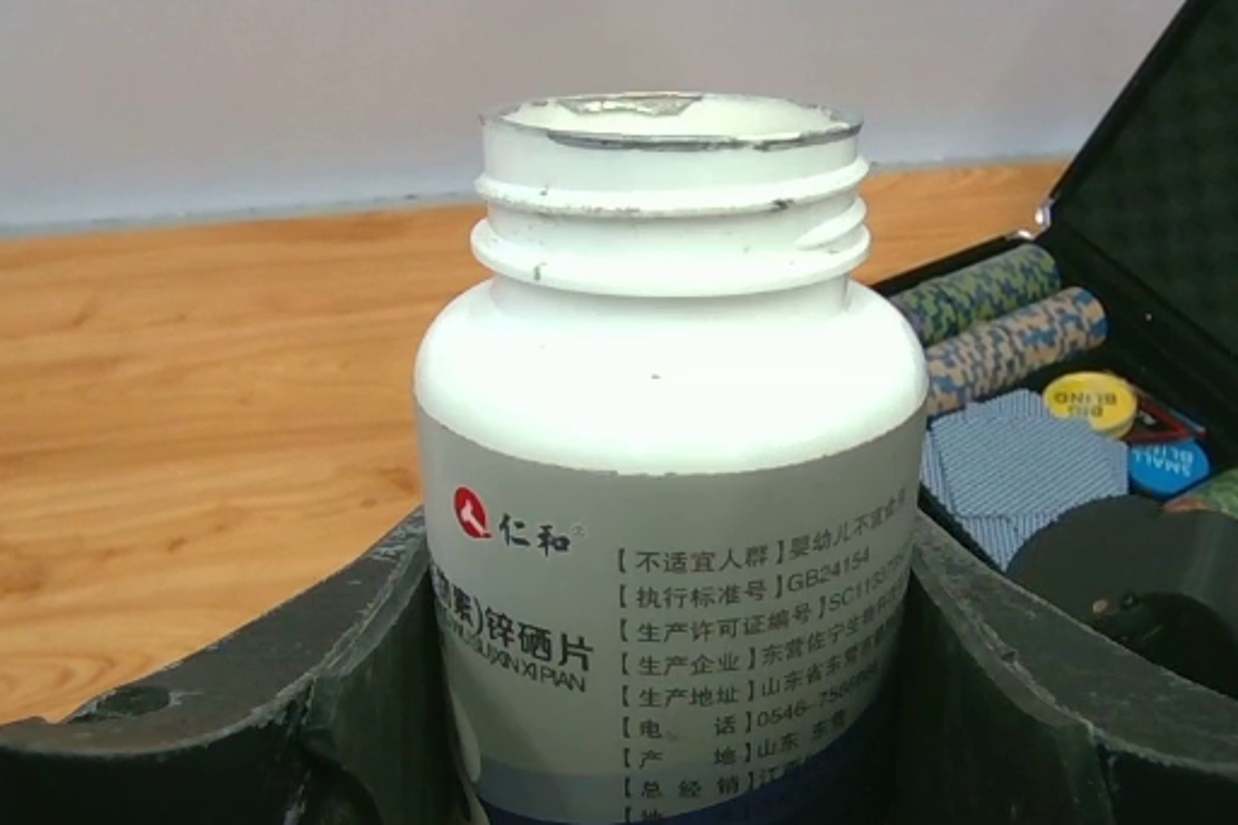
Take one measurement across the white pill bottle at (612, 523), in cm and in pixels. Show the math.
Physical size: about 4.6 cm
Endpoints: (428, 523), (913, 523)
Size in pixels = 913 - 428 = 485 px
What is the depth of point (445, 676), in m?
0.107
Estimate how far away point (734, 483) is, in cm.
8.4
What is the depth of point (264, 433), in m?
0.573
